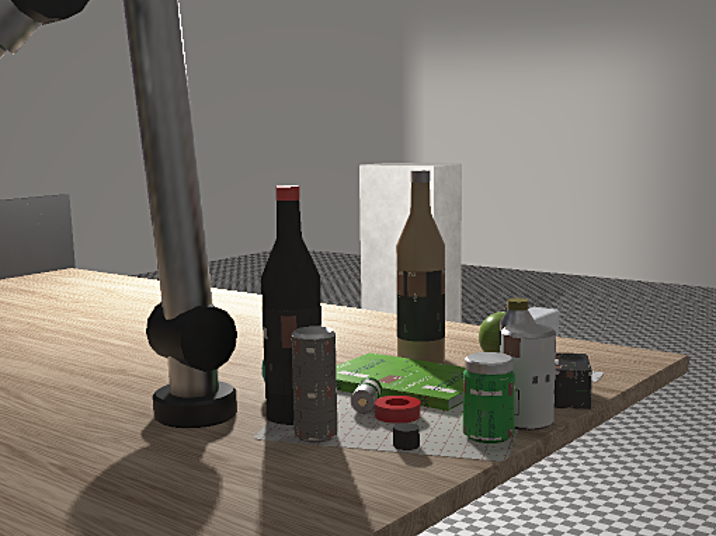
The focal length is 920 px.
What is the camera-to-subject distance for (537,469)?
272.1 centimetres

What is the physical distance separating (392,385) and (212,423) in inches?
10.44

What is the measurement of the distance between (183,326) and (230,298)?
0.904 meters

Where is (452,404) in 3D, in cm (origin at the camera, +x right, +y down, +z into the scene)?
(12.6, 18.3, 123.2)

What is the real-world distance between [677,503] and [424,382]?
147.6cm

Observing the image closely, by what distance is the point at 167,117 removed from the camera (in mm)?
1108

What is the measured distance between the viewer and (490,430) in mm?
1085

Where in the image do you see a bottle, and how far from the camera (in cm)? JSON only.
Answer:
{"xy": [287, 303], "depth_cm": 114.3}

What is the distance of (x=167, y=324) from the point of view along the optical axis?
1161mm

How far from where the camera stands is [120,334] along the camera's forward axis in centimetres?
169.8

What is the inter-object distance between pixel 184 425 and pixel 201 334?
0.120 meters

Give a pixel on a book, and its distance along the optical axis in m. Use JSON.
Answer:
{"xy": [406, 379], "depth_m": 1.312}

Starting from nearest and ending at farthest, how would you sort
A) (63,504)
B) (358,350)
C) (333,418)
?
1. (63,504)
2. (333,418)
3. (358,350)

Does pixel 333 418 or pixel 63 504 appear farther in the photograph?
pixel 333 418

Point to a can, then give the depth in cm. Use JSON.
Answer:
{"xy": [532, 373], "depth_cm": 112.3}

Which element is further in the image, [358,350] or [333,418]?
[358,350]

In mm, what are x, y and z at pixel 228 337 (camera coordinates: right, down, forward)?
(-168, 90, 1179)

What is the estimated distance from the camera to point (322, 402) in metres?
1.091

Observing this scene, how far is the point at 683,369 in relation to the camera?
1473mm

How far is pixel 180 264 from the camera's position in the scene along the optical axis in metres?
1.143
